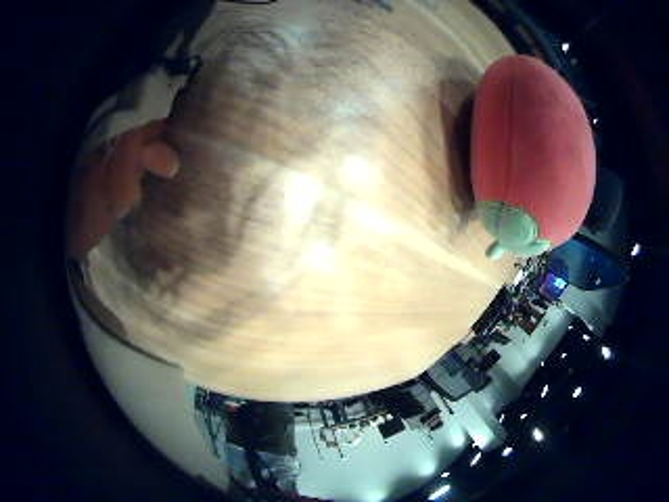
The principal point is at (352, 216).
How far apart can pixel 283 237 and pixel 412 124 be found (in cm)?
8.6

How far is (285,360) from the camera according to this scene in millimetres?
107

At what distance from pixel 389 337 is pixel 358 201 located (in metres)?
0.14

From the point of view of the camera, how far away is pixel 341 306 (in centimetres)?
9.8

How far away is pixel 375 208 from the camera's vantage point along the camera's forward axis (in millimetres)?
79

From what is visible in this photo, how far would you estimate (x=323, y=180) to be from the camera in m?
0.07

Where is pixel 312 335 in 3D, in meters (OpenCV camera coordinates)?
(-0.027, 0.080, 0.102)

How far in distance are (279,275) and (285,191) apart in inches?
1.70

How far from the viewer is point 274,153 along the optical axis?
0.06m

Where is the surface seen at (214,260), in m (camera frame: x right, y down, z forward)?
(-0.067, 0.016, 0.063)

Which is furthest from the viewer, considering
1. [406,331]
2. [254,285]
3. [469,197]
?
[406,331]

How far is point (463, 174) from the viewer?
0.294 feet

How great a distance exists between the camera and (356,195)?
74mm

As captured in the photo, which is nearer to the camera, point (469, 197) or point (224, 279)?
point (224, 279)

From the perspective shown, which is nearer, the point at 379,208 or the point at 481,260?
the point at 379,208

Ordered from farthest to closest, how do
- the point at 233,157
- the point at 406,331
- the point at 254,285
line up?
the point at 406,331, the point at 254,285, the point at 233,157

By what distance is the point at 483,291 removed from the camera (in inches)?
7.59

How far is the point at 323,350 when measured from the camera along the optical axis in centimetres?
11.4

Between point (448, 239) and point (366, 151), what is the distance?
8.9 cm

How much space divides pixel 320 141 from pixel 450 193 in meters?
0.09

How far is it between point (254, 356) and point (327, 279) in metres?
0.11

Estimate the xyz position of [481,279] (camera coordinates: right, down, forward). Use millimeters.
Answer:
(180, 68, 166)

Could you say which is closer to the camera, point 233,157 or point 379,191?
point 233,157
